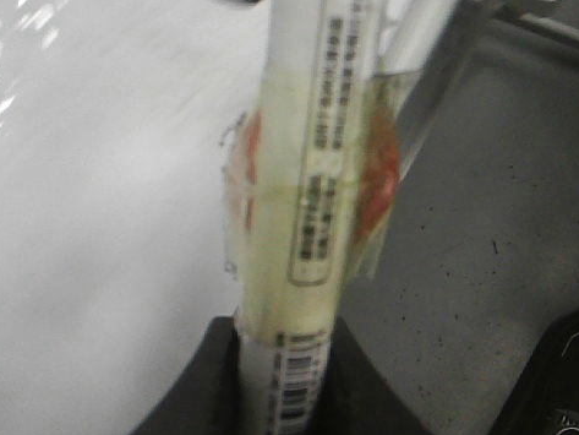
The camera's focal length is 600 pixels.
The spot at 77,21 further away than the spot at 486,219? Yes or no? no
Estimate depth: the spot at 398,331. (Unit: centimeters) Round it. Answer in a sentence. The distance between the camera and the spot at 398,331 comes out to 106 centimeters.
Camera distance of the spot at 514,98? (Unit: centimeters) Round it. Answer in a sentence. From where the picture was taken, the spot at 514,98 is about 111 centimeters away.
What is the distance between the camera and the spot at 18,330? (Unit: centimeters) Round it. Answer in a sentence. The spot at 18,330 appears at a camera distance of 19 centimeters.
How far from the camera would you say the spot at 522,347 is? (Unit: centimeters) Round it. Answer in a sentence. The camera depth at the spot at 522,347 is 102 centimeters.
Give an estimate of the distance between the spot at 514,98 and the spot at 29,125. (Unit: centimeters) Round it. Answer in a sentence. distance from the spot at 514,98 to the spot at 29,125 is roughly 107 centimeters
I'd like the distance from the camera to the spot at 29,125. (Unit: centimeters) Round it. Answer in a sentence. From the lens, the spot at 29,125 is about 18 centimeters away.
